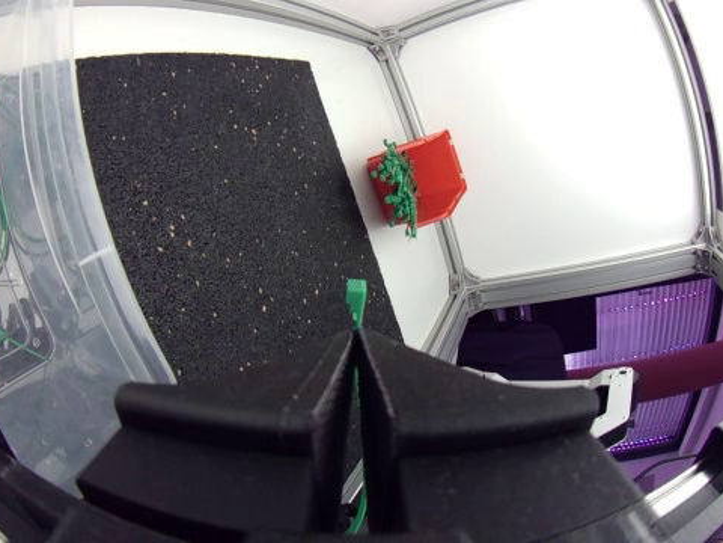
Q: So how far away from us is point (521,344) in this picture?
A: Depth: 1049 mm.
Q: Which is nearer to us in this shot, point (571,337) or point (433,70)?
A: Going with point (433,70).
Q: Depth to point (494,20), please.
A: The camera is 603 mm from point (494,20).
